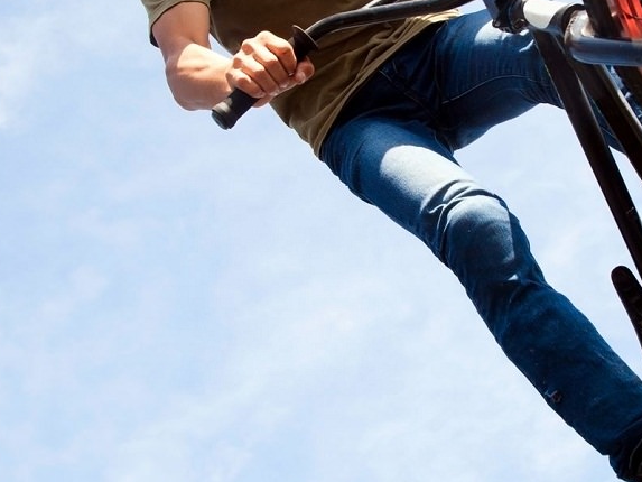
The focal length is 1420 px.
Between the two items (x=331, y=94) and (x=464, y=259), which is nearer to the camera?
(x=464, y=259)

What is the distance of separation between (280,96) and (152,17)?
1.70 feet

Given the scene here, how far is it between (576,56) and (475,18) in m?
0.72

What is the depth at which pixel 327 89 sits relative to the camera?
448 cm

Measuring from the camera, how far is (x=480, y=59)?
4254mm

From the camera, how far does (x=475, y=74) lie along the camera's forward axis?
14.1ft

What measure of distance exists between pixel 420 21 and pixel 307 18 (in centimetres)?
38

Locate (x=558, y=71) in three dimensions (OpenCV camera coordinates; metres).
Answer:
(0.66, -0.47, 3.94)

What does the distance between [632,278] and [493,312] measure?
568mm

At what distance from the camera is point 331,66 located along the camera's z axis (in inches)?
176

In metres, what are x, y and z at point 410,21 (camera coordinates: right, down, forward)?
(0.28, -0.69, 4.45)

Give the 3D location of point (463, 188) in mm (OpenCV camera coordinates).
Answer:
(386, -141, 3843)

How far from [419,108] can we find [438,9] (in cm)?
62

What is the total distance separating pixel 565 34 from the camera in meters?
3.78

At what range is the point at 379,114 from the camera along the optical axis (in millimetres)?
4393

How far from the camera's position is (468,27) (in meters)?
4.36

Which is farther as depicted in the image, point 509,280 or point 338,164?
point 338,164

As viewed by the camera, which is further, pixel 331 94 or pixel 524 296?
pixel 331 94

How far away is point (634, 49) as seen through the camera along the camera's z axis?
349 cm

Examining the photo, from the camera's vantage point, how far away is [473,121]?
173 inches

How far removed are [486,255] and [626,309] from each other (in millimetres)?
604
